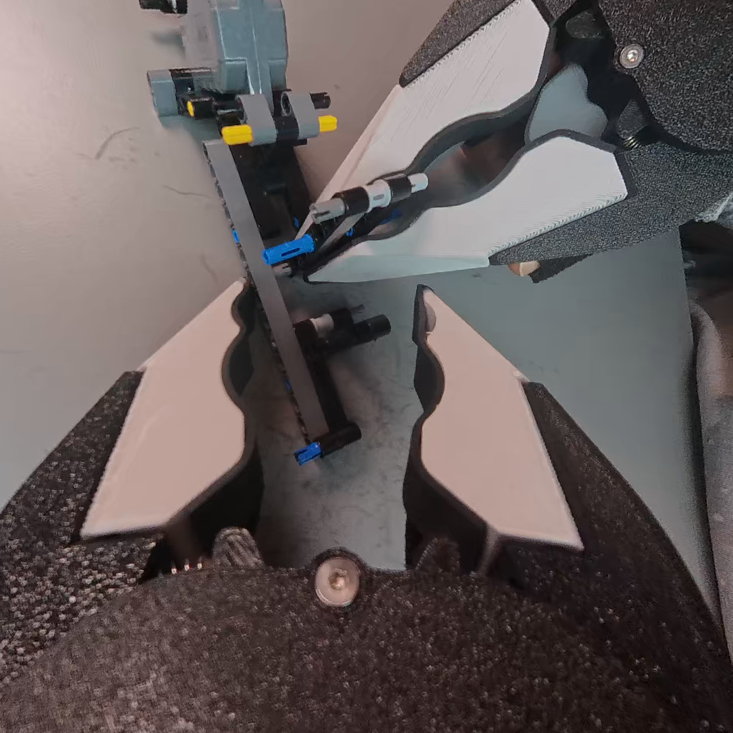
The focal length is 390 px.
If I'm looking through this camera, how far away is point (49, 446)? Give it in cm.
11.5
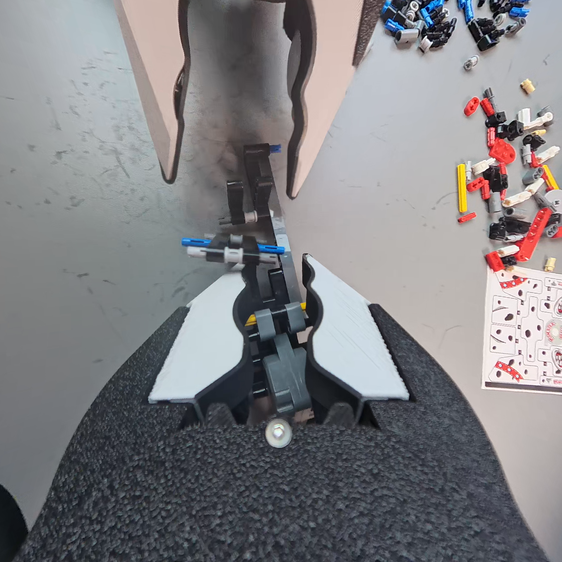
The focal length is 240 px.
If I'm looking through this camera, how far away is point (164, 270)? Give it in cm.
14.8
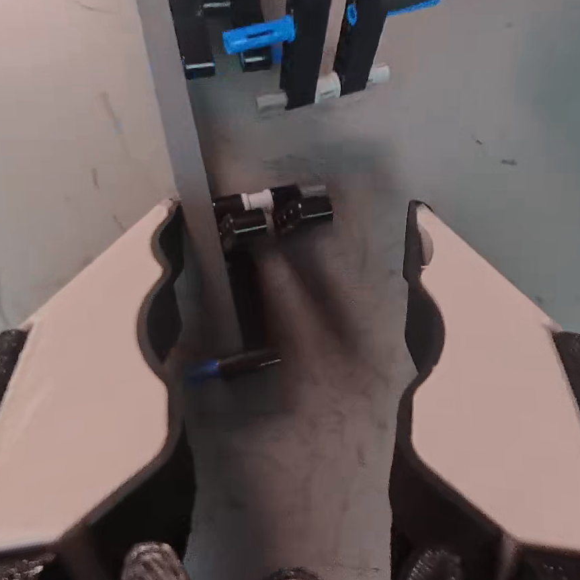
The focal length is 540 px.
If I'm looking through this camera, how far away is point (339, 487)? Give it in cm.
15.2
